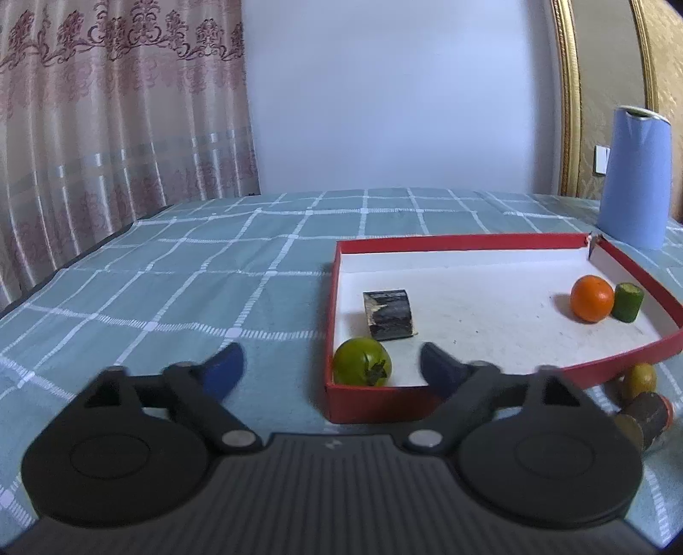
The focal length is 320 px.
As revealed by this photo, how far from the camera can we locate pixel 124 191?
32.89 inches

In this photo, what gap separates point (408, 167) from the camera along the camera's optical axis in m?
1.097

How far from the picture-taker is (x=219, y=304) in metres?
0.281

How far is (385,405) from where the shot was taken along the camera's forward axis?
0.149 m

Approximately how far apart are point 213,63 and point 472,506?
141.2 cm

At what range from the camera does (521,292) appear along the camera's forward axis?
0.260m

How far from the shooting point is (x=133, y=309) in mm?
280

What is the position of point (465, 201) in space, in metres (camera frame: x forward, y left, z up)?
(0.551, -0.248, 0.128)

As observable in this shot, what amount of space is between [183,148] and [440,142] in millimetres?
921

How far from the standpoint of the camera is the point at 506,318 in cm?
23.0

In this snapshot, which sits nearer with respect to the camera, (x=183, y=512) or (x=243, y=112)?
(x=183, y=512)

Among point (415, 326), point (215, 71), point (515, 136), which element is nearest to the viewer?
point (415, 326)

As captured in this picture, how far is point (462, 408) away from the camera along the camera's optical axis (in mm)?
70

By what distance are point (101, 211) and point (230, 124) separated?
2.274 feet

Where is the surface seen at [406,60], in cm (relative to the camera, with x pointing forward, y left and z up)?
(92.5, -25.8, 73.7)

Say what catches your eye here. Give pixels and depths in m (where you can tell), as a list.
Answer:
- red tray (461,241): 0.306 m
- orange (592,298): 0.198 m
- desk (179,273): 0.347 m
- yellowish fruit (638,379)
- green tomato (362,362): 0.163 m

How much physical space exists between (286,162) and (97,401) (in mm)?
1304

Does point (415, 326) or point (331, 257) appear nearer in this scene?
point (415, 326)
